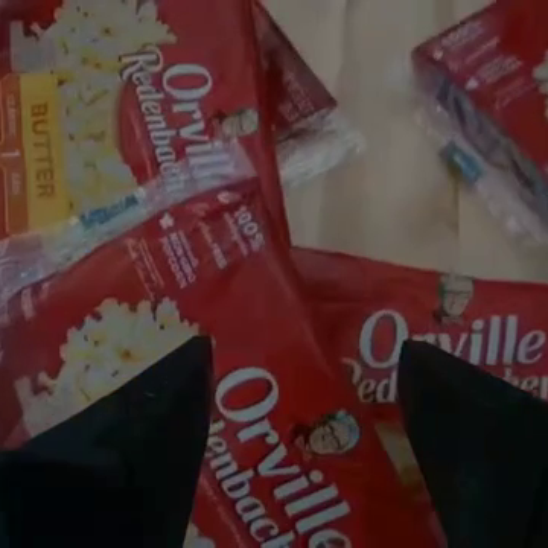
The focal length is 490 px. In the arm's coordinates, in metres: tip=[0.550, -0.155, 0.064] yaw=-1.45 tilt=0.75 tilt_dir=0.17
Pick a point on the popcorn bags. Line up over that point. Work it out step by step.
Popcorn bags: at (280, 411)
Where the gripper would land: (310, 389)
Gap right in the image ≈ -0.008 m
Gap up in the image ≈ -0.005 m
Image right, in the arm's axes = (cos(yaw), sin(yaw)) = (cos(-1.45), sin(-1.45)) = (0.121, -0.993)
Image up, in the arm's axes = (-sin(yaw), cos(yaw)) = (0.993, 0.121)
Move = gap right × image right + gap up × image up = -0.008 × (0.121, -0.993) + (-0.005) × (0.993, 0.121) = (-0.006, 0.007) m
Goal = tip + move = (0.550, -0.155) + (-0.006, 0.007) = (0.544, -0.148) m
Distance to move = √((-0.006)² + 0.007²) = 0.009 m
Lined up before the move (within 0.02 m)? 0.009 < 0.02, so yes
